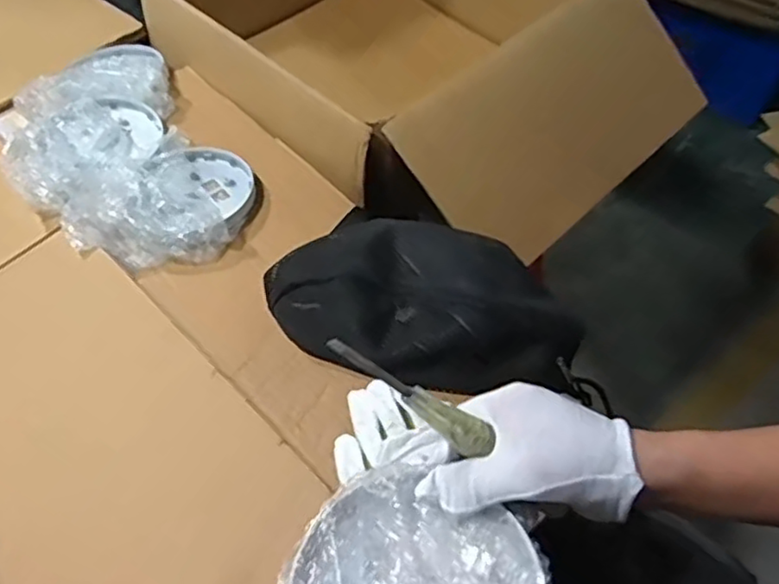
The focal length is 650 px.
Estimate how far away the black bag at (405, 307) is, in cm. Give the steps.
Edges: (270, 268), (579, 345)
True size ≈ 28.2 cm
Size in pixels = √((579 − 270)² + (345 − 268)²) = 318 px
Distance from the camera = focal length × true size ÷ size in pixels = 650 × 28.2 ÷ 318 = 57.6 cm
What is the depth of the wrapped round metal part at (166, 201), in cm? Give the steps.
Edges: (98, 197), (257, 197)
True size ≈ 16.6 cm
Size in pixels = 257 − 98 = 159 px
Distance from the camera = focal length × true size ÷ size in pixels = 650 × 16.6 ÷ 159 = 67.9 cm
